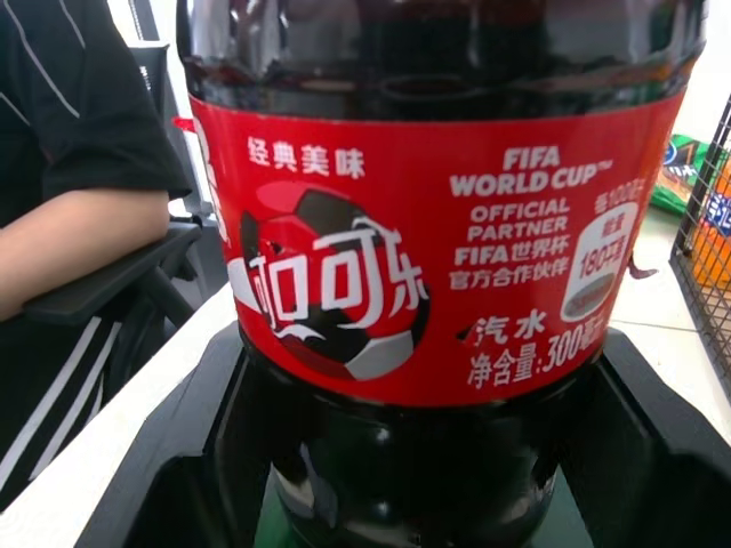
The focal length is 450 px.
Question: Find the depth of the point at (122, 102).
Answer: It's roughly 0.465 meters from the lens.

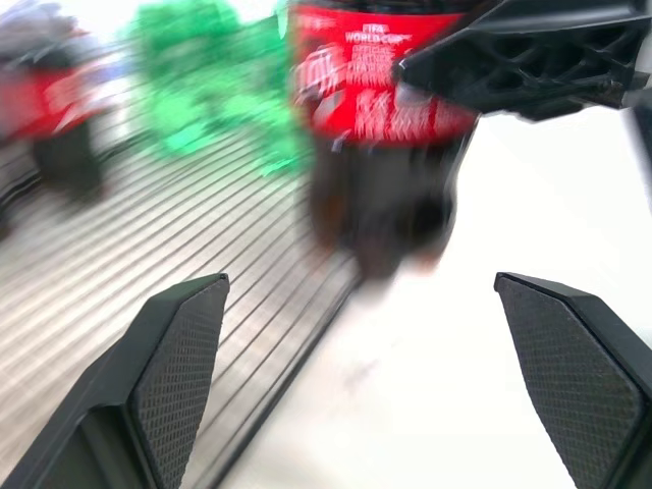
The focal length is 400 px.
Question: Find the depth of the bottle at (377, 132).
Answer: It's roughly 0.127 meters from the lens.

